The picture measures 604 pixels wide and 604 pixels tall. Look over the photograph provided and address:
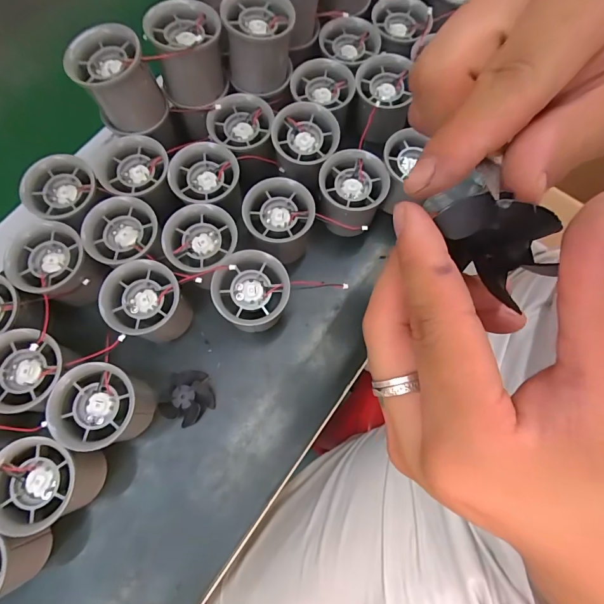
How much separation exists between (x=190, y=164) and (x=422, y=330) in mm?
270

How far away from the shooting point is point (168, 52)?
0.28 metres

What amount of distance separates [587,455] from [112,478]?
0.30 m

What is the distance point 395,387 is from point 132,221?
26.1 cm

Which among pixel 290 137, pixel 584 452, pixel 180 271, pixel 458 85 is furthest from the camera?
pixel 290 137

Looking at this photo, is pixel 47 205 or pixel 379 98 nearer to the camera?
pixel 47 205

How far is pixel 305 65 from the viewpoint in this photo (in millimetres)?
340

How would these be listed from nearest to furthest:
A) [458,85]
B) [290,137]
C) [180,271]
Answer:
1. [458,85]
2. [180,271]
3. [290,137]

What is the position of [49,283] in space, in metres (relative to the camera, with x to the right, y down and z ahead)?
(-0.188, -0.014, 0.285)

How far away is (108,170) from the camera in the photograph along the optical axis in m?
0.31

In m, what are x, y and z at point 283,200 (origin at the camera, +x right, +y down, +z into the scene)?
(-0.015, -0.083, 0.311)

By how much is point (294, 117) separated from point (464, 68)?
22.1 cm

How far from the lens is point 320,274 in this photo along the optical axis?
0.35 meters

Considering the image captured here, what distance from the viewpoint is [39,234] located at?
292 millimetres

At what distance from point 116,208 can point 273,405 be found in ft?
0.66

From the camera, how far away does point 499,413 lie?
10.3 centimetres

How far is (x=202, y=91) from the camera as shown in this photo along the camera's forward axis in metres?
0.33

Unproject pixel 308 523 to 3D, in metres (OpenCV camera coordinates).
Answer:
(0.008, 0.249, 0.431)

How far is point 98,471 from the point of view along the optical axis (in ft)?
0.94

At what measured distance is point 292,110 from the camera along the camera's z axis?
32.1cm

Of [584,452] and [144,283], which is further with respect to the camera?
[144,283]

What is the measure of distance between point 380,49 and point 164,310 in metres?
0.31
